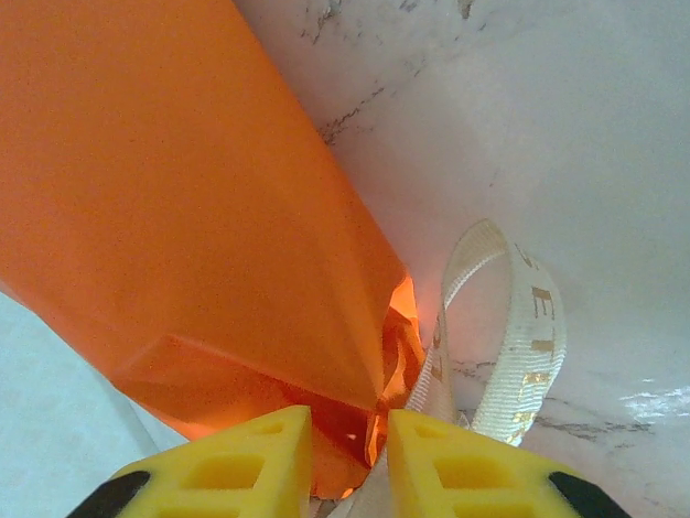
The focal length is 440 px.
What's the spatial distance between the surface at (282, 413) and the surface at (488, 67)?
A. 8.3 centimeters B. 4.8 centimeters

A.

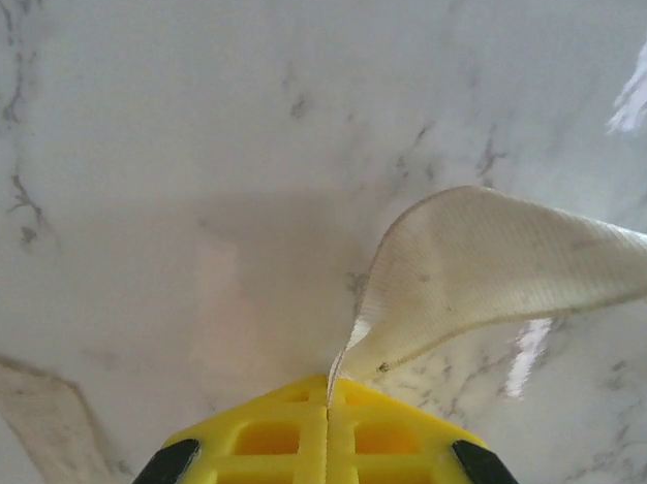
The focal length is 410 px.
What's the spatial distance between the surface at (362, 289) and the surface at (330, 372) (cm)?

2.1 centimeters

